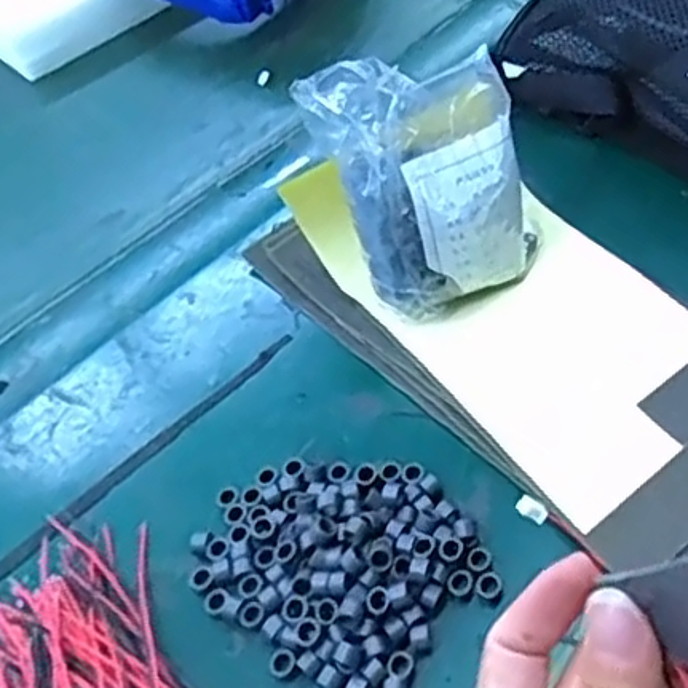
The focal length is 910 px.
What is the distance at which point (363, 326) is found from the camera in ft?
1.614

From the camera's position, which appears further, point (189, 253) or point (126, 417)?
point (189, 253)

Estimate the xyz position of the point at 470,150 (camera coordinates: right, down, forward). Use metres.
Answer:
(0.061, -0.094, 0.433)

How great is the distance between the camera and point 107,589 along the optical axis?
435mm

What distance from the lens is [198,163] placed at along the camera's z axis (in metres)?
0.619

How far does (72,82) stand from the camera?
2.285 ft

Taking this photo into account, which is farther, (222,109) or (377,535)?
(222,109)

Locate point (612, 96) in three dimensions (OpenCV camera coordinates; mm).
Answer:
(162, -149, 521)

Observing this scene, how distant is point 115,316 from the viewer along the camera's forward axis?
0.538 metres

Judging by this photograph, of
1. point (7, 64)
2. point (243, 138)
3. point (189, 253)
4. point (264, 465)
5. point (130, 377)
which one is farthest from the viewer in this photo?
point (7, 64)

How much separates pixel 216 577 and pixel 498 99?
24.9 centimetres

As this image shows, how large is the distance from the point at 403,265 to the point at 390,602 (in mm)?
155

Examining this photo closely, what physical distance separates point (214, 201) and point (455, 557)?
287mm

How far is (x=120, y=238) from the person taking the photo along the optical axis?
0.583 m

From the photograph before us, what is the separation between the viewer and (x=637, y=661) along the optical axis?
0.251 metres

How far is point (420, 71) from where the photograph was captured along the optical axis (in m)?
0.634

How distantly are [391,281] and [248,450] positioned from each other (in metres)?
0.105

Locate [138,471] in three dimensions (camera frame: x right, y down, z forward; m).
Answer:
(-0.093, 0.056, 0.471)

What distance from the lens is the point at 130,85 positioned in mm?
690

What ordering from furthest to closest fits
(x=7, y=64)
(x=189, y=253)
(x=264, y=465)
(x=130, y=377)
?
(x=7, y=64), (x=189, y=253), (x=130, y=377), (x=264, y=465)

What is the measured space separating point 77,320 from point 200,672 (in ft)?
0.707

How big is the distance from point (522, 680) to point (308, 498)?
0.155m

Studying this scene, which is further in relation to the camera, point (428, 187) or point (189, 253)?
point (189, 253)
